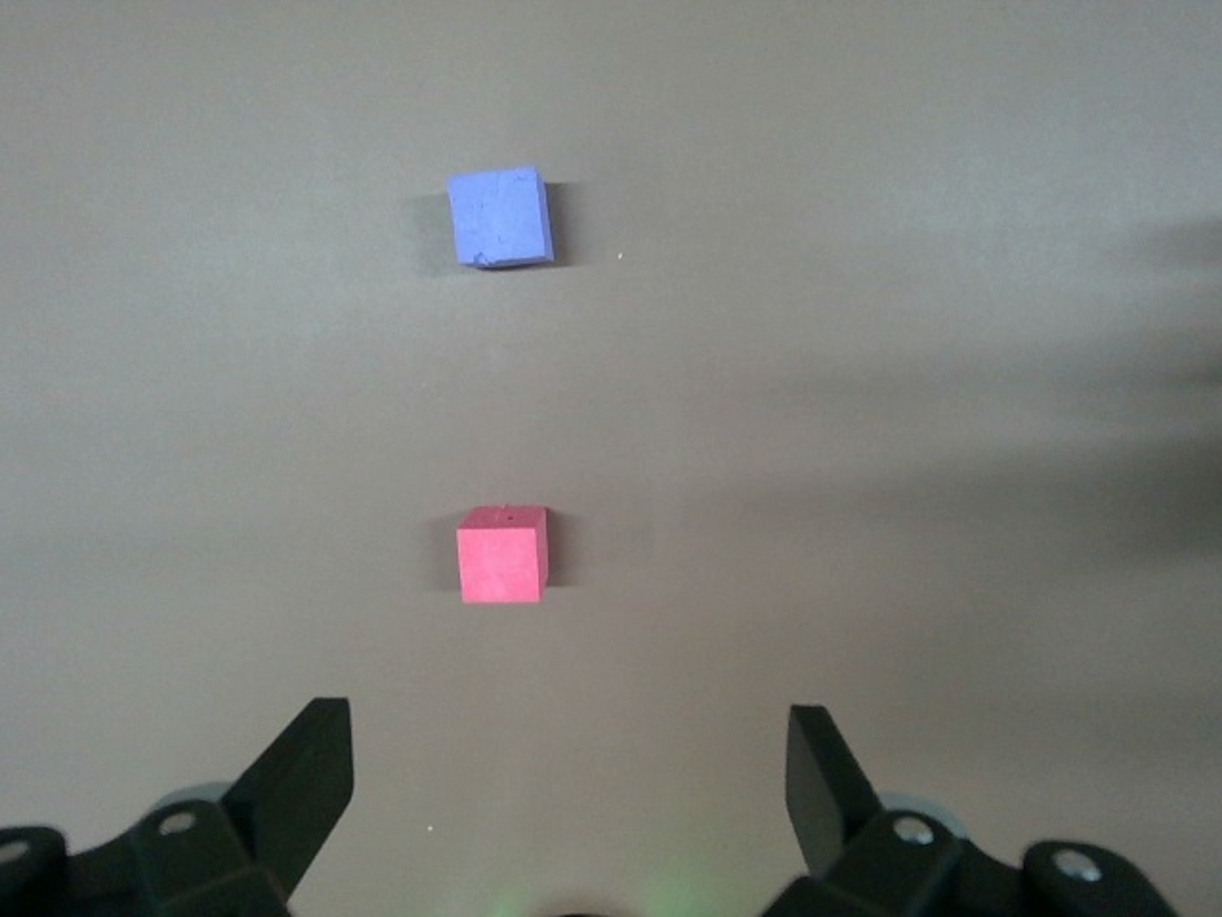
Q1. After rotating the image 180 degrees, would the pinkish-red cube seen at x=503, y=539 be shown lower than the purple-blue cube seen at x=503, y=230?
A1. no

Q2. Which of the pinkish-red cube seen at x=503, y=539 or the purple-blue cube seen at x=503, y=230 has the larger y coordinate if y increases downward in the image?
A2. the pinkish-red cube

